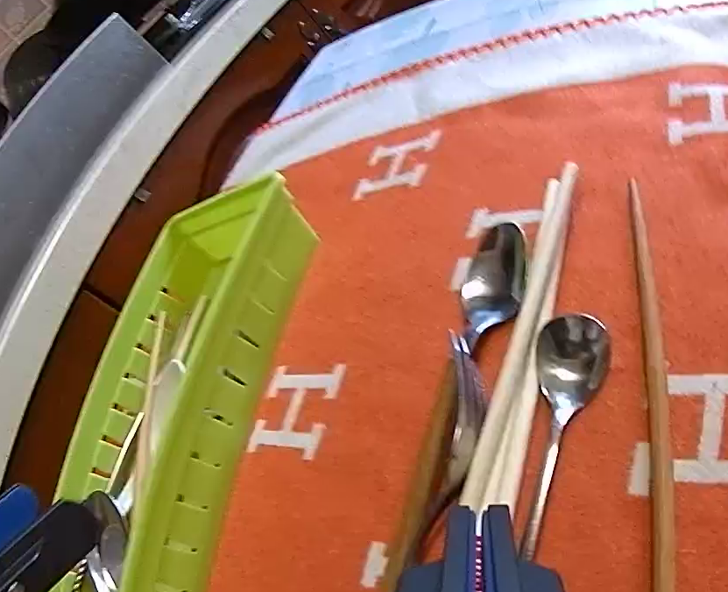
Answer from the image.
Input: The surface at (110,160): how much farther than the surface at (656,523)?
Output: 11.2in
Input: Give me the depth of the surface at (470,45).
Output: 13.9in
Input: Does the surface at (704,234) sit beyond the 4in mark from the camera? Write 1 for yes and 0 for no.
Output: 1
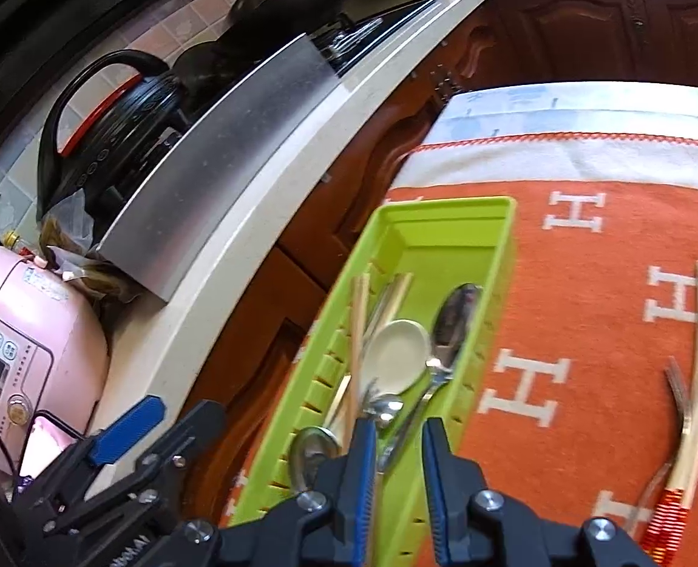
Input: Give me the depth of the surface at (650,139).
Output: 9.5in
Input: Does the surface at (553,96) sit beyond the 20in mark from the camera? Write 1 for yes and 0 for no.
Output: 0
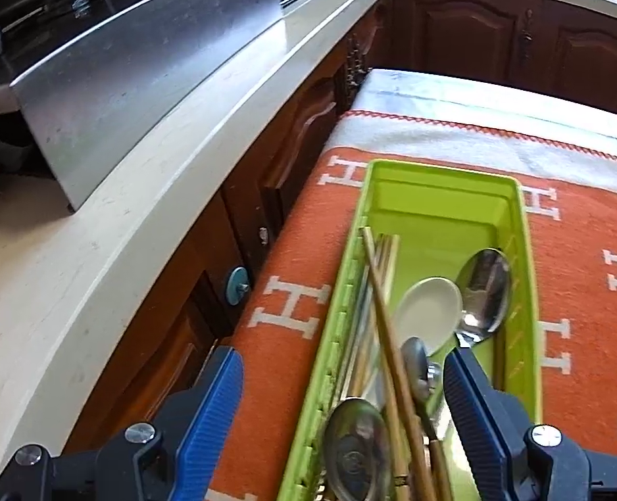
Input: Give me the depth of the surface at (410,93).
Output: 18.9in
Input: Does the surface at (508,302) sit beyond the 7in mark from the camera? Write 1 for yes and 0 for no.
Output: 1
